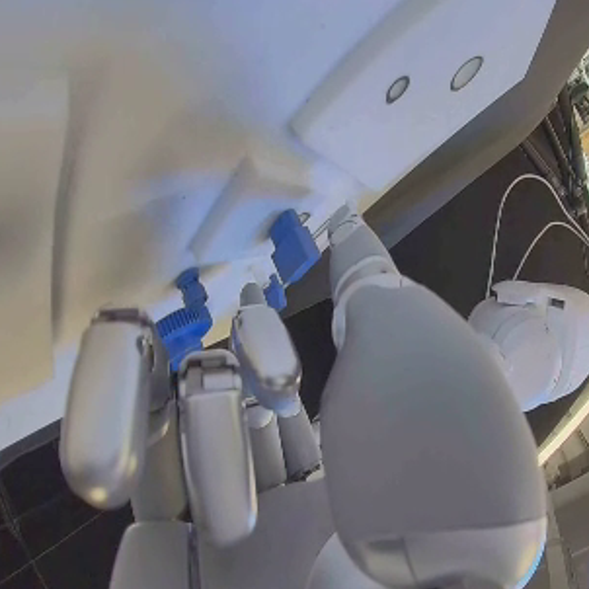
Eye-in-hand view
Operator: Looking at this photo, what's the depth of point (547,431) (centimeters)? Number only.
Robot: 76.0
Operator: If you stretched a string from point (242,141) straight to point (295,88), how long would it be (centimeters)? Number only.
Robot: 2.3
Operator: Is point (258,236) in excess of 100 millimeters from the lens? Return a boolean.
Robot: True
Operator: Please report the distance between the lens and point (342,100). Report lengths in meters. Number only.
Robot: 0.087
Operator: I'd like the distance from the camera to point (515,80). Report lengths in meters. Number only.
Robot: 0.137
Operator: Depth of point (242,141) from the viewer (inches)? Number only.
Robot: 3.5
